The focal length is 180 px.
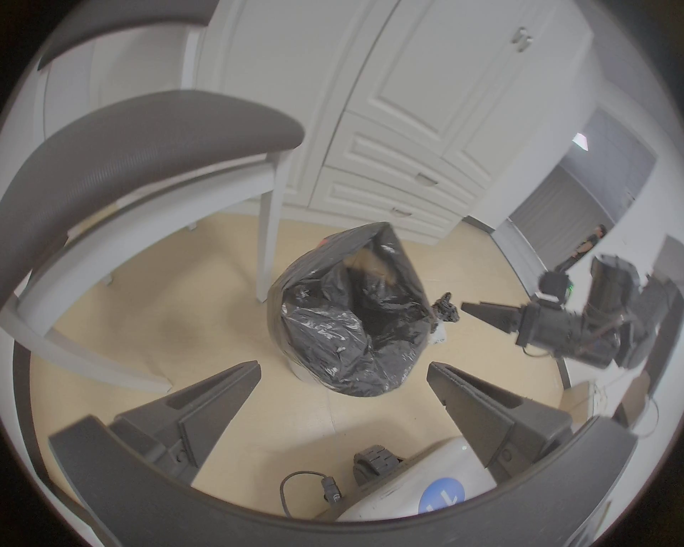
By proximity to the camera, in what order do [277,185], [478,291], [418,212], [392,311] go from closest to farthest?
1. [277,185]
2. [392,311]
3. [418,212]
4. [478,291]

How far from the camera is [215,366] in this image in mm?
349

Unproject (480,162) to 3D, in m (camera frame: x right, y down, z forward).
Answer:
(0.585, -0.475, 0.590)

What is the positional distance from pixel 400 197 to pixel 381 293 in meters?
0.543

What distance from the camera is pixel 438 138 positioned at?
503 mm

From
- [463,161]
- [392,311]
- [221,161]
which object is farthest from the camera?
[463,161]

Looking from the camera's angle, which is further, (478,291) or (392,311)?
(478,291)

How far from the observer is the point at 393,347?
0.902 ft

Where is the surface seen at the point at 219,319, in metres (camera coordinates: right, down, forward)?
(-0.312, 0.117, 0.413)

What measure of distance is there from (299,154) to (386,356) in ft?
1.904

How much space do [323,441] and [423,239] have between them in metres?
1.005

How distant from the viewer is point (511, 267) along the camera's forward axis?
169.9 cm

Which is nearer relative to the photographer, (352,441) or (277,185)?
(277,185)

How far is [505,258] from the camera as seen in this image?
181.0 cm

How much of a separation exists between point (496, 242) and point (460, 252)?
1452 millimetres

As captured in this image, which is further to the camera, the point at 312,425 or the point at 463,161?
the point at 463,161

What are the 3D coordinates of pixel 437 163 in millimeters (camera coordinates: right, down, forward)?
(361, -419, 583)

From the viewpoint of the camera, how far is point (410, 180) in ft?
2.093

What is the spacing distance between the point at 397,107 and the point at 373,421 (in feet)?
2.890

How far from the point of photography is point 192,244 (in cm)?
49.1

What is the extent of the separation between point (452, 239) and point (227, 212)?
4.757 ft

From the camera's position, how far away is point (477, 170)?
621 millimetres

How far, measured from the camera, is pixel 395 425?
41.4 cm
